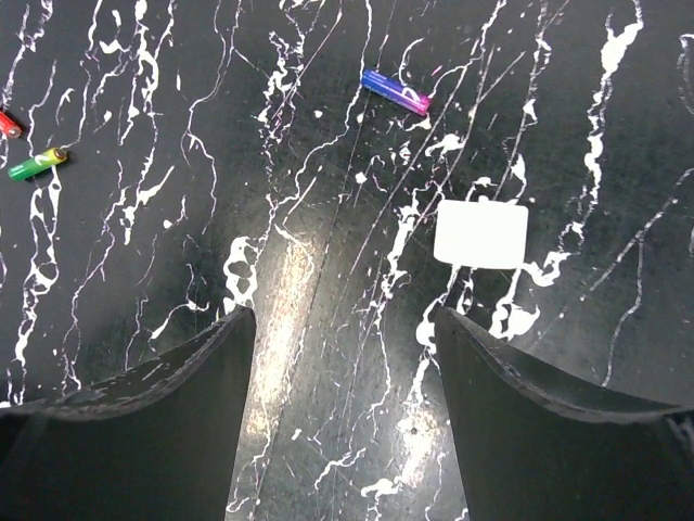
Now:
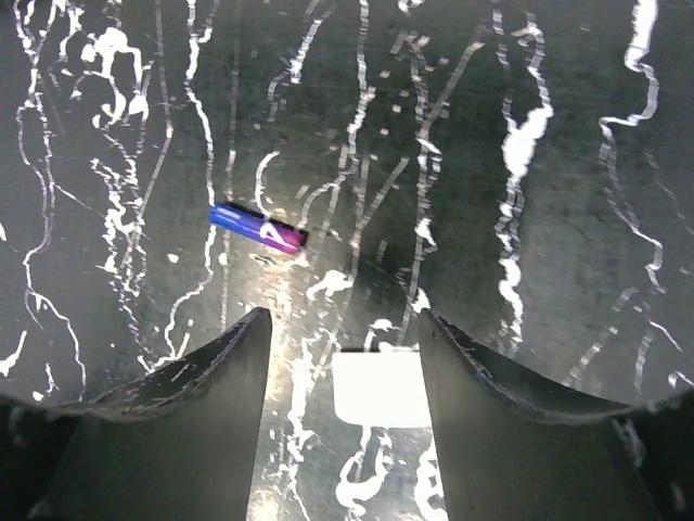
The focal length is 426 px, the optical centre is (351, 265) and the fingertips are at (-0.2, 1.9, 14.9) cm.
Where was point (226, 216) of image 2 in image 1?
[376, 77]
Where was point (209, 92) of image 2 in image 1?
out of view
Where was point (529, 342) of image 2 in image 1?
[603, 205]
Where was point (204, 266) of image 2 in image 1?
[343, 122]
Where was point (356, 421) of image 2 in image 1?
[448, 261]
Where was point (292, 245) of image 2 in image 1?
[424, 106]
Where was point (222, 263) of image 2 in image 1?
[359, 121]
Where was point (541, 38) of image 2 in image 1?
out of view
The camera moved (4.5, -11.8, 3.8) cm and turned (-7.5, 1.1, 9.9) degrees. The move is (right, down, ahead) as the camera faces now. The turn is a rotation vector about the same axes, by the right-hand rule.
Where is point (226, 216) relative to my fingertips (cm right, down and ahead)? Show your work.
Same point in image 1: (376, 77)
Lens distortion: small
Corrected for the turn = (376, 77) rotated by (7.5, -1.1, -9.9) degrees = (329, 5)
Shift in y = 5 - 216 = -211 px
Pixels from centre = 5 - 265 = -260 px
Depth = (focal length * move down - pixels from centre * move ahead) / shift = (426 * (-11.8) - (-260) * 3.8) / (-211) = (-5026.8 - (-988)) / (-211) = -4038.8 / (-211) = 19.1 cm
Right of the camera = (x - centre x) * depth / focal length = (226 - 351) * 19.1 / 426 = -5.6 cm
Down from the camera = (y - centre y) * depth / focal length = (216 - 265) * 19.1 / 426 = -2.2 cm
Offset = (right, down, depth) - fingertips = (-5.6, -2.2, 19.1) - (-0.2, 1.9, 14.9) = (-5.4, -4.1, 4.2) cm
Between the fingers? no
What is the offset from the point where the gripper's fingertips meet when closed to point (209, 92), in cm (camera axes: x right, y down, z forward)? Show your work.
Same point in image 1: out of view, so can't triangulate
Depth ≈ 19.2 cm
Right of the camera = (x - centre x) * depth / focal length = (209 - 351) * 19.2 / 426 = -6.4 cm
Down from the camera = (y - centre y) * depth / focal length = (92 - 265) * 19.2 / 426 = -7.8 cm
Offset = (right, down, depth) - fingertips = (-6.4, -7.8, 19.2) - (-0.2, 1.9, 14.9) = (-6.2, -9.7, 4.3) cm
Between the fingers? no
